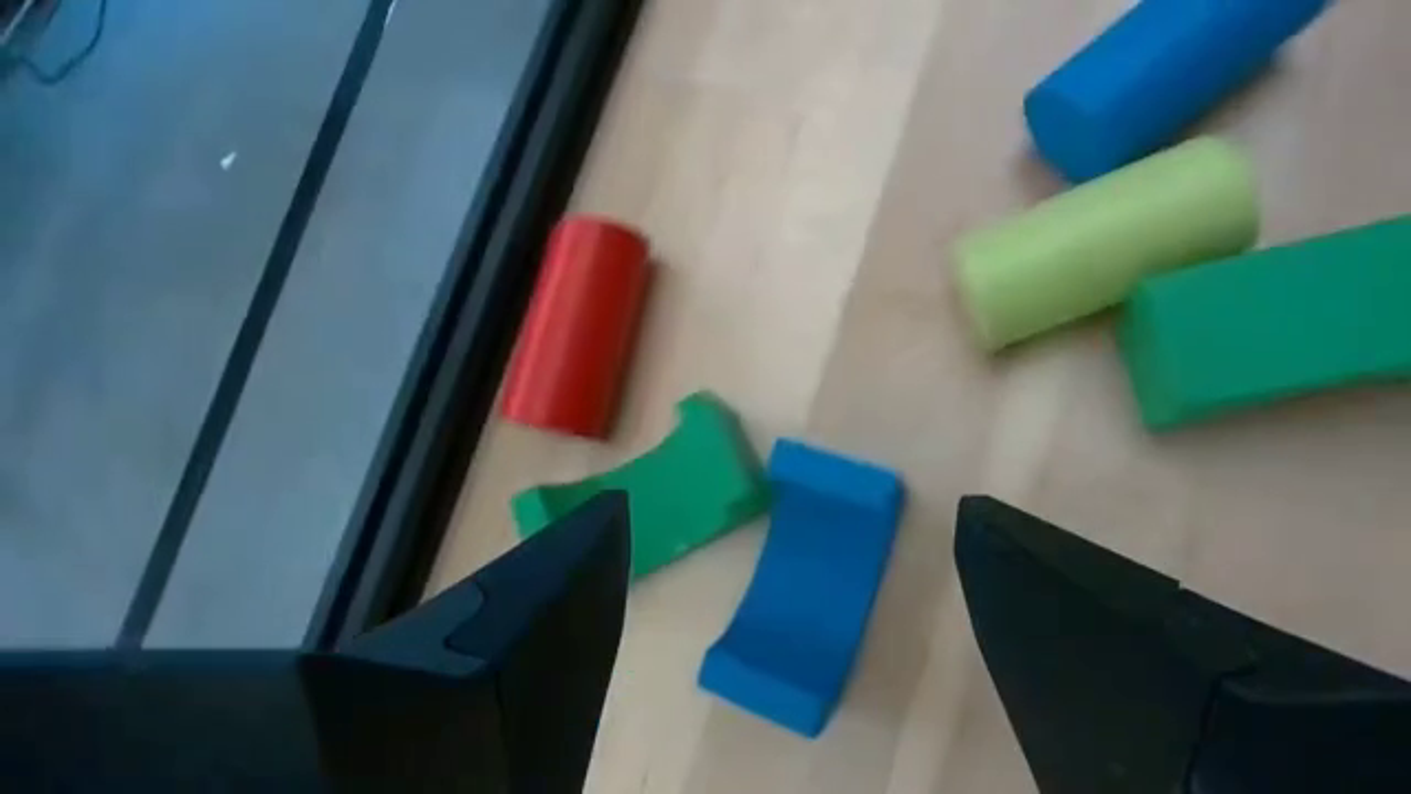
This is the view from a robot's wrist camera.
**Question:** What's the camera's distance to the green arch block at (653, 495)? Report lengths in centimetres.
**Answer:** 18.8 centimetres, roughly.

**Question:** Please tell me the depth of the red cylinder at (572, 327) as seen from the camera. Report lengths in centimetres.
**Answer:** Approximately 19.5 centimetres.

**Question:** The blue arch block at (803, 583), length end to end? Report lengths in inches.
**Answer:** Roughly 2.3 inches at its longest.

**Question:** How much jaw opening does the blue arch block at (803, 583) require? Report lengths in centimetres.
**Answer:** Just about 2.9 centimetres.

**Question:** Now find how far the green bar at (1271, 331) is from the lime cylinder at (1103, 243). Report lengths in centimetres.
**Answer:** roughly 3.7 centimetres

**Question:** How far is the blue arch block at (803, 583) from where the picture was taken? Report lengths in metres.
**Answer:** 0.171 metres from the camera.

